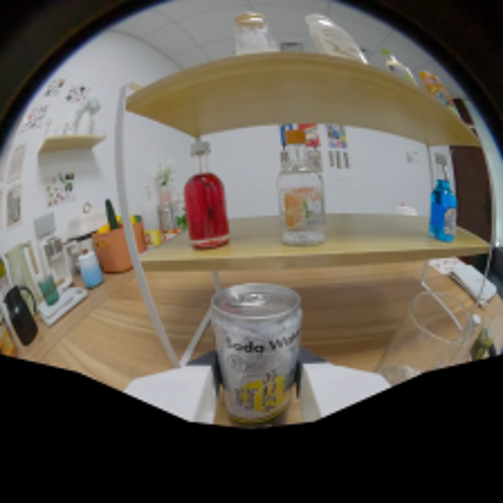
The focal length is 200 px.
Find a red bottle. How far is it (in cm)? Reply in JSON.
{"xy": [207, 205], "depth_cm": 16.2}
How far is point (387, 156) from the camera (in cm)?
153.6
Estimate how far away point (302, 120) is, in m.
0.248
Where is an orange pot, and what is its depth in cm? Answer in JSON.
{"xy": [113, 248], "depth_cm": 52.5}
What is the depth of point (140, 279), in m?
0.166
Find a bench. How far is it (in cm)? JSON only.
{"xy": [102, 349], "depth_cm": 23.0}
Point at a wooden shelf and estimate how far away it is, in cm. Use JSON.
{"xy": [371, 236], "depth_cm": 16.8}
